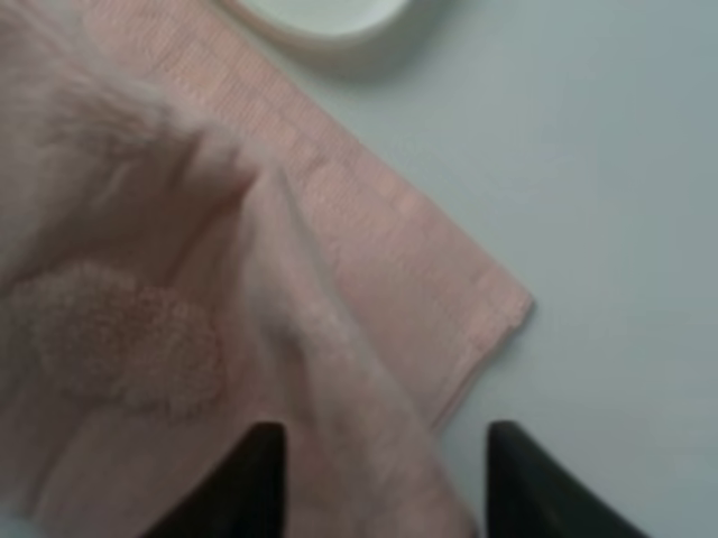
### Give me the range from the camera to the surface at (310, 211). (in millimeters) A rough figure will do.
210 mm.

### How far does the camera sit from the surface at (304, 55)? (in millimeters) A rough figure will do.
217 mm.

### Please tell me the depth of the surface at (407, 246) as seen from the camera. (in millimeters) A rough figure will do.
218 mm.

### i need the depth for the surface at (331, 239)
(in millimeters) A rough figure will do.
210 mm.

